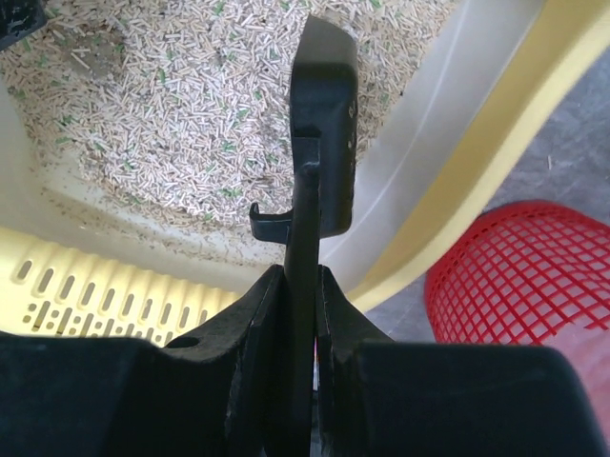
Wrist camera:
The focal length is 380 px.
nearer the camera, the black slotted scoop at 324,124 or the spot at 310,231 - The spot at 310,231
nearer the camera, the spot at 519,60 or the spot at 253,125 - The spot at 519,60
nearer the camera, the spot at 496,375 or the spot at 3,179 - The spot at 496,375
